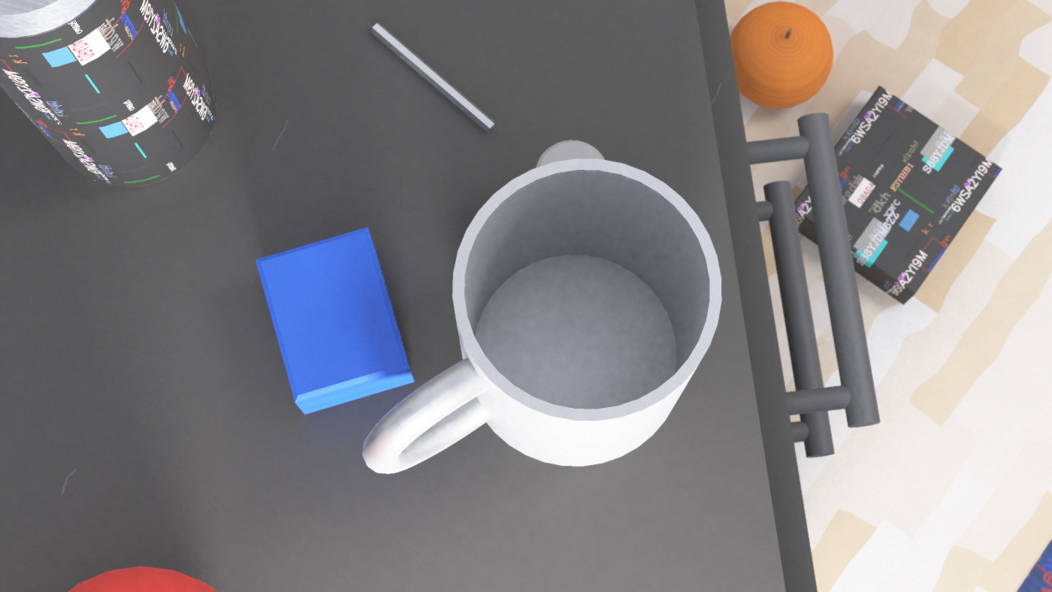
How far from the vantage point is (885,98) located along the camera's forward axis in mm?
943

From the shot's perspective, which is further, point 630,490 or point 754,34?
point 754,34

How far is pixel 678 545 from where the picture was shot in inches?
19.69

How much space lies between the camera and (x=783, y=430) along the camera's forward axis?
52.1 centimetres

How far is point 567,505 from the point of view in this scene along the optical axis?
50.3cm

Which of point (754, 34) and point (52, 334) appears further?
point (754, 34)

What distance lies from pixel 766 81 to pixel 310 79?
1.466 feet

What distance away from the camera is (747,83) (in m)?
0.935

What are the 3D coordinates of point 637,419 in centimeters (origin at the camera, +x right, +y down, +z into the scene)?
(2.9, 3.2, 43.0)

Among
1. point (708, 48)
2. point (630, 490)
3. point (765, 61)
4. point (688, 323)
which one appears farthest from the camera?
point (765, 61)

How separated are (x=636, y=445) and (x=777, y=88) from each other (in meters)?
0.473

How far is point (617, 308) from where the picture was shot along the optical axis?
51.2 cm

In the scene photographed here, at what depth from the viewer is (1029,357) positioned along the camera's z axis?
0.940 meters

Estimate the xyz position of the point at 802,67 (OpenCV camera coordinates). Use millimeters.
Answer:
(153, -126, 923)

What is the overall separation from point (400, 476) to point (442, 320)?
0.050m

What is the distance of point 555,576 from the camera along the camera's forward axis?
49.8 centimetres

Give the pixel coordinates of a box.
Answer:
[902,192]
